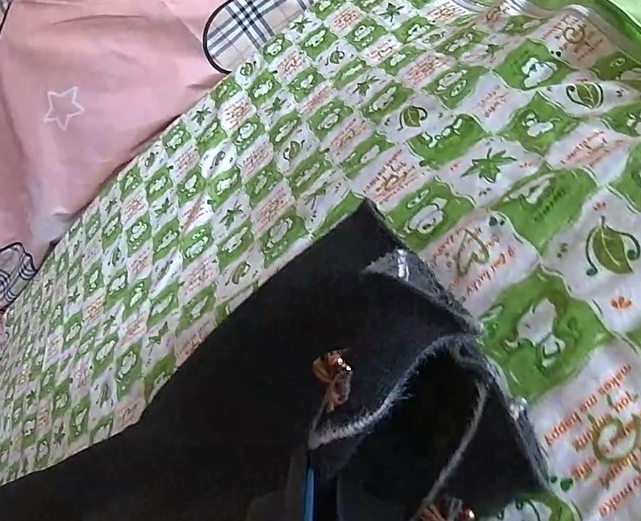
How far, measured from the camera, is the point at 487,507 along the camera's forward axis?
104 millimetres

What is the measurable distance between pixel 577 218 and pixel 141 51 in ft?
1.720

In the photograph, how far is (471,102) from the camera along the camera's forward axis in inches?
9.75

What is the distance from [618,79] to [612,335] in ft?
0.567

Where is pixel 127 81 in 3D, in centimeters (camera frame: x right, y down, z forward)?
(-23.9, -23.7, 49.1)

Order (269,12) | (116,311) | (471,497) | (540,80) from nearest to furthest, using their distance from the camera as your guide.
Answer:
(471,497), (540,80), (116,311), (269,12)

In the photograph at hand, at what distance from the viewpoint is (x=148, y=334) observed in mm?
330

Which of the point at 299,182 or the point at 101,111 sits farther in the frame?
the point at 101,111

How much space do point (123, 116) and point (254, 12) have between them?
208 mm

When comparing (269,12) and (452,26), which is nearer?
(452,26)

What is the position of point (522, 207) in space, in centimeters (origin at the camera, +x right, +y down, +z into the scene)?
(8.1, -2.4, 16.5)

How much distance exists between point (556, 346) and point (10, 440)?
556 millimetres

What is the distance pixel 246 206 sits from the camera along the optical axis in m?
0.372

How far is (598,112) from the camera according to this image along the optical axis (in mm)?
180

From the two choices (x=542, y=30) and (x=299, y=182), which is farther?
(x=299, y=182)

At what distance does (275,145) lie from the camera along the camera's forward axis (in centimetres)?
39.9

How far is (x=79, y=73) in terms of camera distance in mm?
469

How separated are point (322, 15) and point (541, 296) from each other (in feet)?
1.464

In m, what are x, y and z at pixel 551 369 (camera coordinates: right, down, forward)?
(0.071, 0.031, 0.119)

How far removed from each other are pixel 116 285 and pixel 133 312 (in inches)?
3.07

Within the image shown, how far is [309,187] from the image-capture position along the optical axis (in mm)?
314

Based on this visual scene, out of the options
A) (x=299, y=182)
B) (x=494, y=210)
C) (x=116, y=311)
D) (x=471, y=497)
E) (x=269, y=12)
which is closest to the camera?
(x=471, y=497)

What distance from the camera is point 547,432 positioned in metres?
0.108
